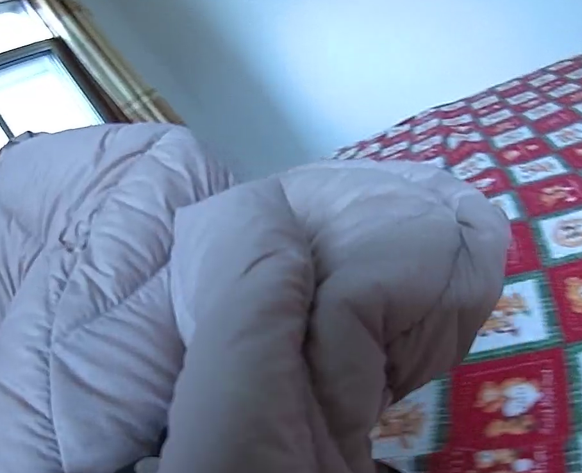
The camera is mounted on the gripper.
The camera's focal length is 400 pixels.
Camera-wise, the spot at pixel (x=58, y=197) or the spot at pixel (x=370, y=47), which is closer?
The spot at pixel (x=58, y=197).
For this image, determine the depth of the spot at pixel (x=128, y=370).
About 0.091 m.
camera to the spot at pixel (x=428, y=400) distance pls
About 0.267 m.
